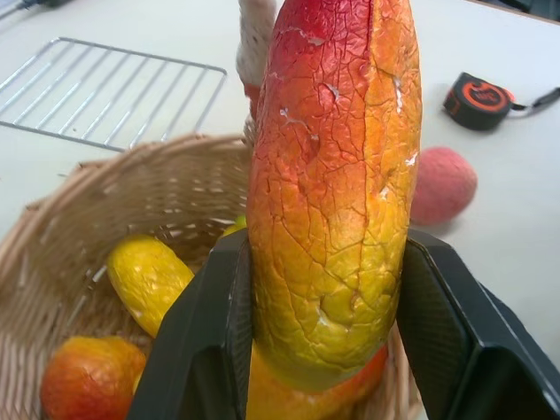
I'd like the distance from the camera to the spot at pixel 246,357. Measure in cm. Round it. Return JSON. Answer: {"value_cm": 7}
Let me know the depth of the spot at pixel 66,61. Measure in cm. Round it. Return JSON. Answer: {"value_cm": 42}
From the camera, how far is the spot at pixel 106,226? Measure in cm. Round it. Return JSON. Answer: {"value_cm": 21}
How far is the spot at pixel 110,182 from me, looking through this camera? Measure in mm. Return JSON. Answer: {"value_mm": 200}
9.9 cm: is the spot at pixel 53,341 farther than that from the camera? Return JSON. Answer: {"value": true}
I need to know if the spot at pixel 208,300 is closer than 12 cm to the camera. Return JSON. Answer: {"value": true}
